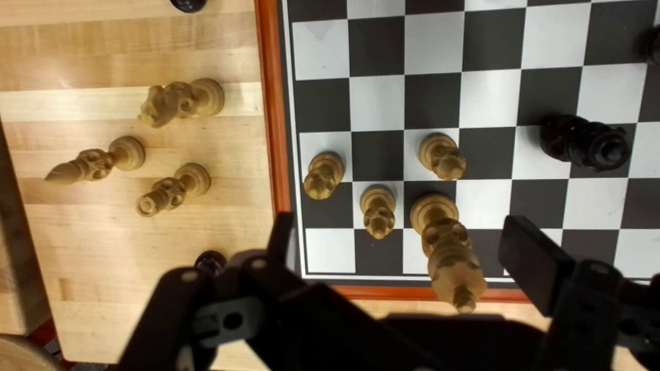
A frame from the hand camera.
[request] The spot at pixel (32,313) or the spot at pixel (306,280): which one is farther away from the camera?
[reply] spot at pixel (32,313)
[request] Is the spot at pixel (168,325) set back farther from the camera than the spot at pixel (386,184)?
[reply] no
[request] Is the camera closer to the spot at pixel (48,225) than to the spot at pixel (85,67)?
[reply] no
